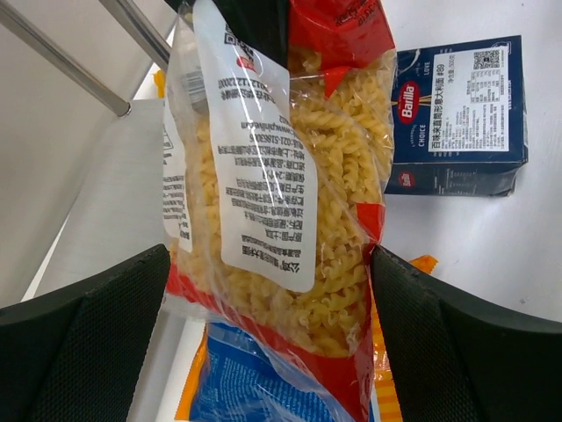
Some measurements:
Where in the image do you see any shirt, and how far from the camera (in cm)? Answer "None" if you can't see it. None
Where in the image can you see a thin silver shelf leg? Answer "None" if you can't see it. (61, 61)
